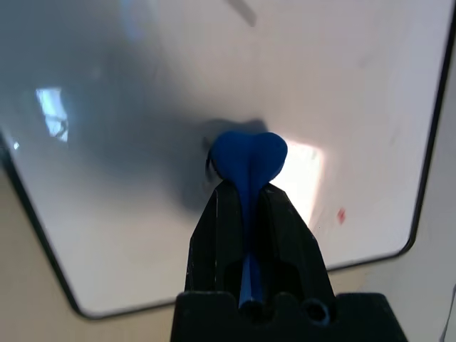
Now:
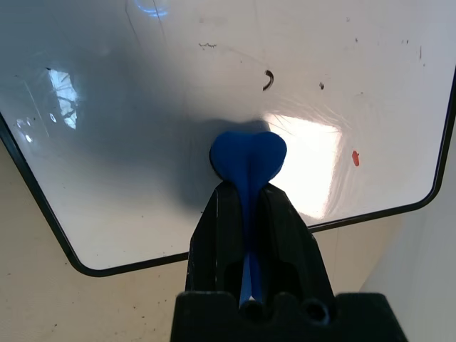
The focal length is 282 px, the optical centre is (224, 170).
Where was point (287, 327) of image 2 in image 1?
on the gripper
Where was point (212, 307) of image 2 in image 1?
on the gripper
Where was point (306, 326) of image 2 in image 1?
on the gripper
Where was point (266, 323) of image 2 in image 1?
on the gripper
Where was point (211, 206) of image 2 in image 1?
on the gripper
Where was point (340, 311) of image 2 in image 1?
on the gripper
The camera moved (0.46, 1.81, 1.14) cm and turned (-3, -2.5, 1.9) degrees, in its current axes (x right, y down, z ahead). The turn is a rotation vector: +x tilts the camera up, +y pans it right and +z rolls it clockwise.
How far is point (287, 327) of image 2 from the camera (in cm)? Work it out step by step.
Match in image 1: it moves with the camera, so can't triangulate
Depth by eye ≈ 5.7 cm
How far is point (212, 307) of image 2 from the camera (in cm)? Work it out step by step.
Match in image 1: it moves with the camera, so can't triangulate
Depth by eye ≈ 5.9 cm
